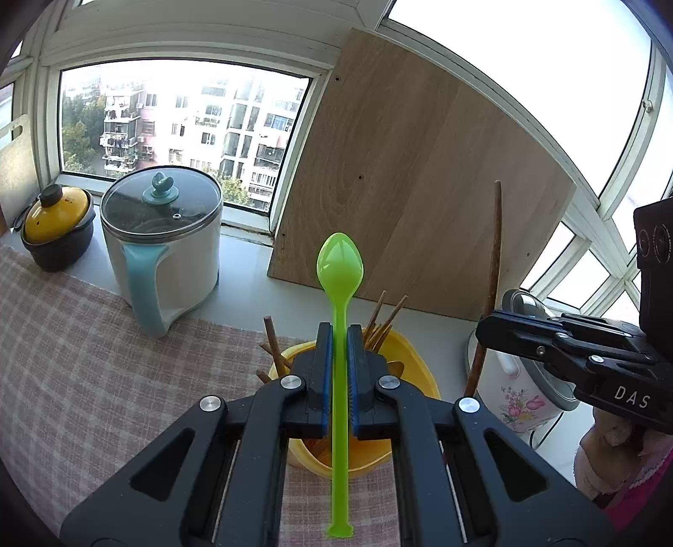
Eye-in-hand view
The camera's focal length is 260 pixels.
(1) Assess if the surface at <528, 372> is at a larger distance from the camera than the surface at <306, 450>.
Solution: Yes.
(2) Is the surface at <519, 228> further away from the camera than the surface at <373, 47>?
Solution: Yes.
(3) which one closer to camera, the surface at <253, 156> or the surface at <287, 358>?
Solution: The surface at <287, 358>.
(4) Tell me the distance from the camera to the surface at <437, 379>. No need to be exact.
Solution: Roughly 40 cm.
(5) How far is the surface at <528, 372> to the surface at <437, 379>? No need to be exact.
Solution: Roughly 16 cm.
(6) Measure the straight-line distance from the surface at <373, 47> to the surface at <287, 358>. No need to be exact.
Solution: Roughly 37 cm.
